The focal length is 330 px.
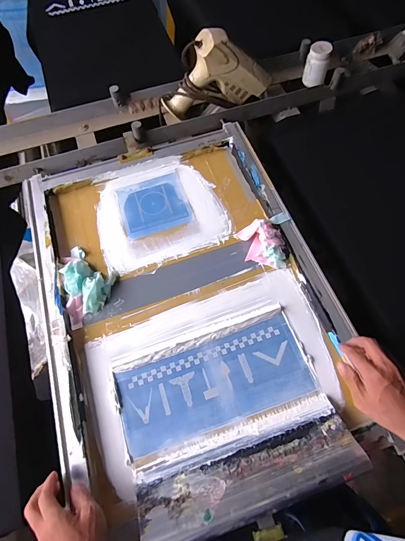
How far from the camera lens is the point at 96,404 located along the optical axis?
578 mm

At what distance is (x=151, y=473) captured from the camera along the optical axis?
513mm

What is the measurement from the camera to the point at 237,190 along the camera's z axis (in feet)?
2.514

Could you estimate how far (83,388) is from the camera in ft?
1.929

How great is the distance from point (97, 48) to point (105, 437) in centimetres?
113.5

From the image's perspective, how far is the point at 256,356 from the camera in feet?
1.969

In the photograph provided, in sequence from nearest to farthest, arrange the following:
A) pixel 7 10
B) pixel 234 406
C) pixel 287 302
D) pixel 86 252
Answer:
pixel 234 406 < pixel 287 302 < pixel 86 252 < pixel 7 10

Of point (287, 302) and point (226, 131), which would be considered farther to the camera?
point (226, 131)

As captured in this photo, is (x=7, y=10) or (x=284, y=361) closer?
(x=284, y=361)

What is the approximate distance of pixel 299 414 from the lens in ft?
1.783

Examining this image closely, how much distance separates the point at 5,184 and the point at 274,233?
0.661 m

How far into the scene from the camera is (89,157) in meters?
0.834

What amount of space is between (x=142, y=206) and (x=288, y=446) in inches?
22.03

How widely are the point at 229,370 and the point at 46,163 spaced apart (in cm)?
66.2

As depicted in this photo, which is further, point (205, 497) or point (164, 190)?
point (164, 190)

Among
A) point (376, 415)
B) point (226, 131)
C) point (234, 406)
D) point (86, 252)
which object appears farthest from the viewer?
point (226, 131)

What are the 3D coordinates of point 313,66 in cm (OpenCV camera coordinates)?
(31.4, -57.4, 90.6)

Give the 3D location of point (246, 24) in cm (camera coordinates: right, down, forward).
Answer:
(22.7, -126.0, 164.4)

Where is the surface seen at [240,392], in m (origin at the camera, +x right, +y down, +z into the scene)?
(0.066, 0.213, 0.575)

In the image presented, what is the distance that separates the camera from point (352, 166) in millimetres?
1309

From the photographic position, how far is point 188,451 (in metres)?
0.534

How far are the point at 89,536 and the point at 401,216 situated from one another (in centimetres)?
138.3

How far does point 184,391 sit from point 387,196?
1143 mm
